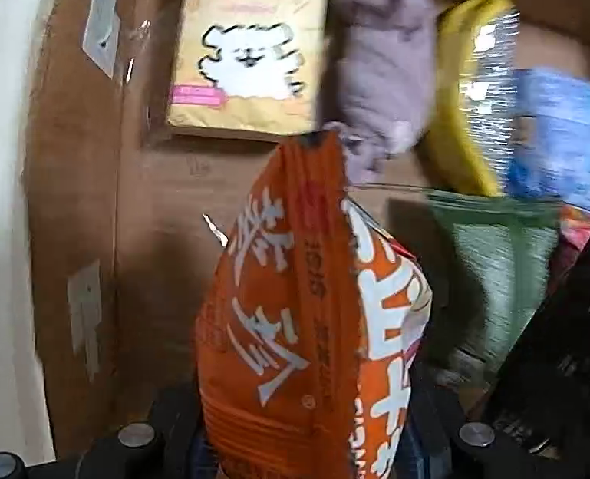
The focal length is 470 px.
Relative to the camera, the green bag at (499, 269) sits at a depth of 21.7 centimetres.
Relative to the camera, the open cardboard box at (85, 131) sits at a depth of 17.0 centimetres.
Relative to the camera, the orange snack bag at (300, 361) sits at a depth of 6.9 centimetres.
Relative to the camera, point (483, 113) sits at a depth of 22.6 centimetres.
